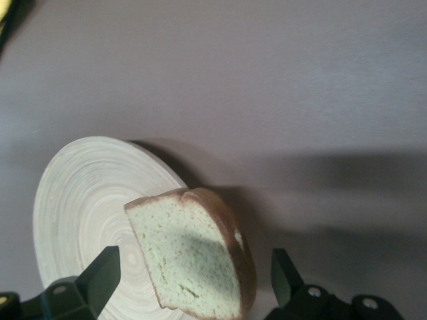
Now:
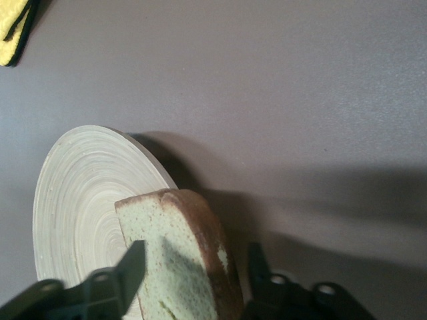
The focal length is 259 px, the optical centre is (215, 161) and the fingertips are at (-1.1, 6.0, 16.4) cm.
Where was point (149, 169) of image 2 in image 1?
[158, 173]
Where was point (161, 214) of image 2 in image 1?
[181, 210]
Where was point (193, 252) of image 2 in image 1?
[214, 237]
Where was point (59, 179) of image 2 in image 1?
[60, 188]
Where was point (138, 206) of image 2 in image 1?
[154, 205]
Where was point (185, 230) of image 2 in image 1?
[206, 220]
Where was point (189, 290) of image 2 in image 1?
[211, 268]
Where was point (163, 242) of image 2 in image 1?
[184, 233]
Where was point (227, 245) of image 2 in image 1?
[240, 229]
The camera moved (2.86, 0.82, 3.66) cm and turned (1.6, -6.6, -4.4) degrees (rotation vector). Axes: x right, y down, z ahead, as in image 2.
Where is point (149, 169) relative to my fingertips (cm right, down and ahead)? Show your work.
Match in image 1: (158, 173)
Lens distortion: small
Without the rotation = (158, 173) rotated by (-1.6, 6.6, 4.4) degrees = (188, 177)
Shift in x = 188 - 149 = 39 px
Pixels from centre = 188 - 215 = -27 px
Depth = (focal length * move right - pixels from centre * move ahead) / shift = (259 * 2.86 - (-27) * 3.66) / 39 = (740.74 - (-98.82)) / 39 = 839.56 / 39 = 21.5 cm
Right of the camera = (x - centre x) * depth / focal length = (149 - 215) * 21.5 / 259 = -5.5 cm
Down from the camera = (y - centre y) * depth / focal length = (169 - 161) * 21.5 / 259 = 0.7 cm
Offset = (right, down, depth) - fingertips = (-5.5, 0.7, 21.5) - (-1.1, 6.0, 16.4) = (-4.4, -5.3, 5.1) cm
If I closed now, would that point be between the fingertips? no
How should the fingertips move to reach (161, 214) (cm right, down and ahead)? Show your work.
Match in image 1: (181, 210)
Lens distortion: small
Without the rotation = (181, 210) rotated by (-1.6, 6.6, 4.4) degrees = (207, 215)
Shift in x = 207 - 161 = 46 px
Pixels from centre = 207 - 215 = -8 px
Depth = (focal length * move right - pixels from centre * move ahead) / shift = (259 * 2.86 - (-8) * 3.66) / 46 = (740.74 - (-29.28)) / 46 = 770.02 / 46 = 16.7 cm
Right of the camera = (x - centre x) * depth / focal length = (161 - 215) * 16.7 / 259 = -3.5 cm
Down from the camera = (y - centre y) * depth / focal length = (214 - 161) * 16.7 / 259 = 3.4 cm
Offset = (right, down, depth) - fingertips = (-3.5, 3.4, 16.7) - (-1.1, 6.0, 16.4) = (-2.4, -2.6, 0.3) cm
If I closed now, would that point be between the fingertips? no
